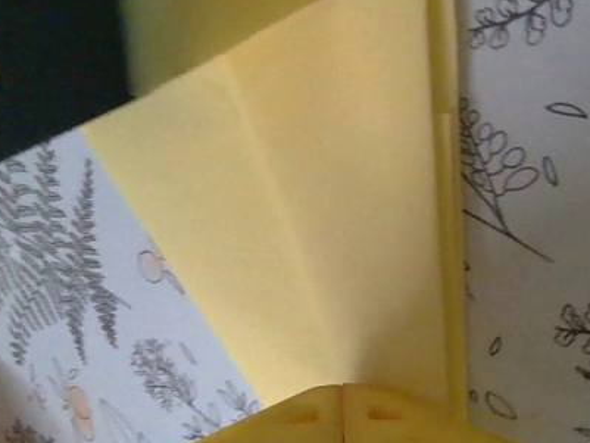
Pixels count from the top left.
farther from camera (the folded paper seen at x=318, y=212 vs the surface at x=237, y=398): the surface at x=237, y=398
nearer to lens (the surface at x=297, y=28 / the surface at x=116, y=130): the surface at x=297, y=28
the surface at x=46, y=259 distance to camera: 0.168 meters
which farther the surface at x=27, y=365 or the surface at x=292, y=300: the surface at x=27, y=365
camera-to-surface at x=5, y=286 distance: 0.192 meters
